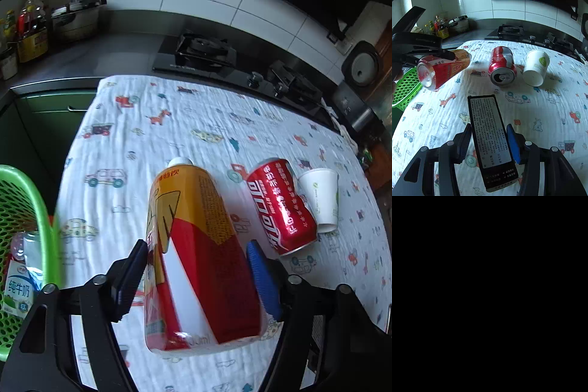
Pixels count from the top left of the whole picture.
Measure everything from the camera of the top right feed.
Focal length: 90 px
the long black box at pixel (490, 135) distance from lens: 9.8 centimeters
true distance the bottle at pixel (443, 69) to the long black box at pixel (490, 135): 13.5 centimeters
the spot at pixel (434, 56)–the spot at pixel (524, 101) distance: 20.0 centimeters
